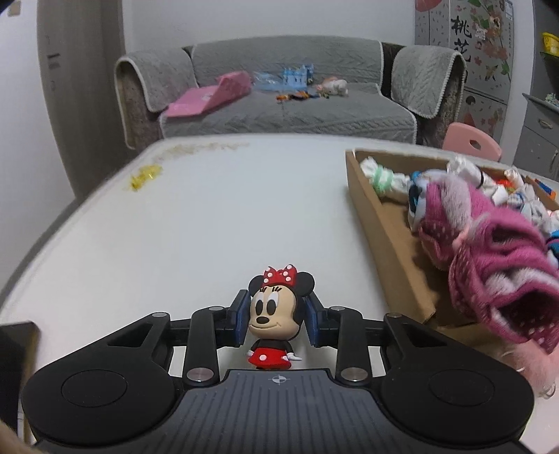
Q1. For this image, is the small mouse figurine near column 275, row 318 less than 8 cm away from the camera?
A: No B: Yes
A1. A

Q2. Guess how far the cardboard tray near column 380, row 223 is from the lens.
A: 27.3 cm B: 18.6 cm C: 40.0 cm D: 58.8 cm
A2. B

Q3. Which object lies further away from the lens, the grey sofa near column 279, row 104 or the pink dotted sock near column 499, row 265?
A: the pink dotted sock B: the grey sofa
A3. B

Q4. nearer the camera? the white table near column 196, row 223 or the spot at pixel column 451, row 212
A: the spot at pixel column 451, row 212 B: the white table near column 196, row 223
A4. A

Q5. So how much further back is the spot at pixel column 213, row 144 than the spot at pixel column 262, row 432, then?
A: 40.5 cm B: 140.8 cm C: 75.6 cm D: 21.7 cm
A5. A

Q6. Tell me the distance between the white table near column 196, row 223 and the grey sofa near column 279, row 104.
A: 96.6 cm B: 177.1 cm
A6. A

Q7. Which is the closer of the two, the spot at pixel column 260, row 79 or the spot at pixel column 329, row 195?
A: the spot at pixel column 260, row 79 B: the spot at pixel column 329, row 195
A7. B

